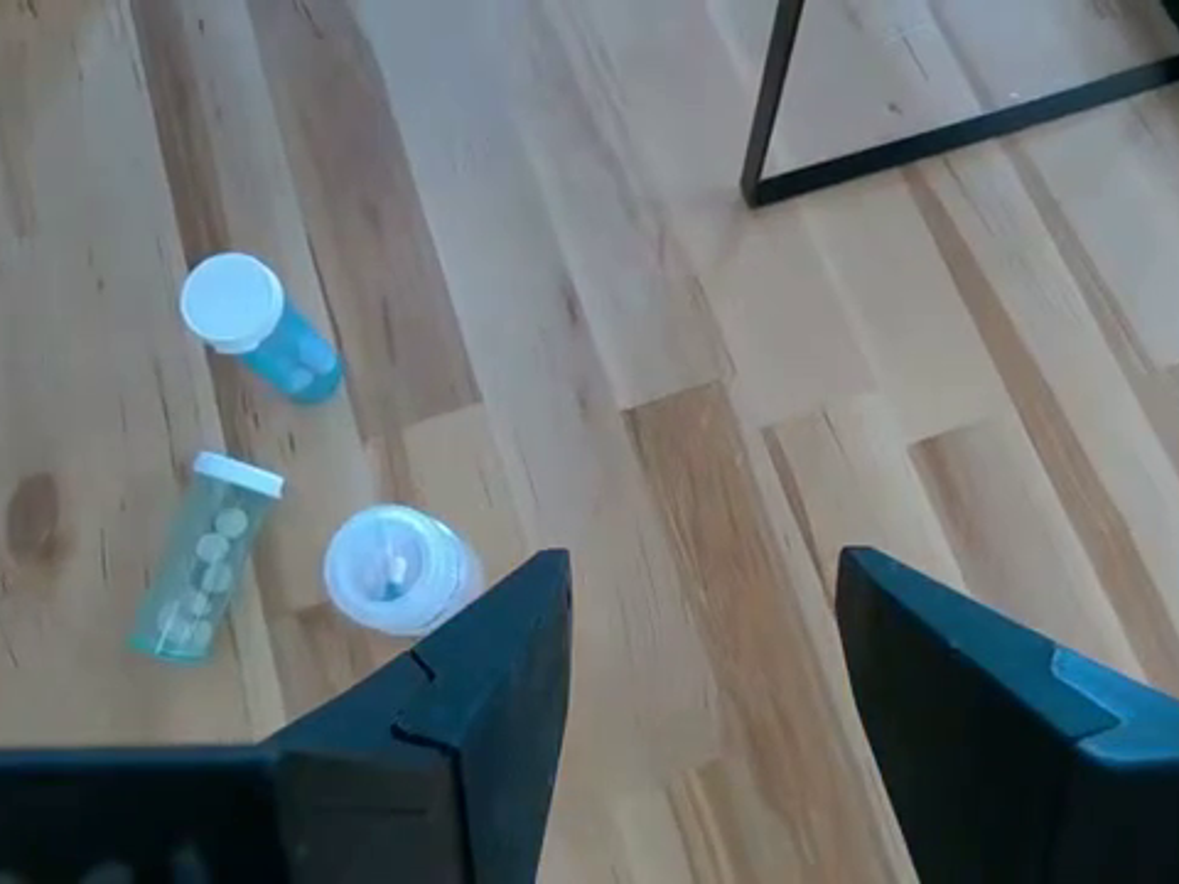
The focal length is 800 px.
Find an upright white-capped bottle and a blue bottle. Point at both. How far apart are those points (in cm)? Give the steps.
Upright white-capped bottle: pixel (394, 563), depth ~ 20.3 cm
Blue bottle: pixel (261, 330), depth ~ 22.1 cm
Offset in the image plane ~ 7.6 cm
Depth offset = 22.1 - 20.3 = 1.8 cm
Distance = sqrt(offset in the image plane**2 + depth offset**2) = sqrt(7.6**2 + 1.8**2) = 7.8 cm
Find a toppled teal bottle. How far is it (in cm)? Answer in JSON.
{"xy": [210, 553], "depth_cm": 25.1}
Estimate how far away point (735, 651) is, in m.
0.259
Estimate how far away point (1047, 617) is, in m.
0.265
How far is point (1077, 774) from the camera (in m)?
0.058
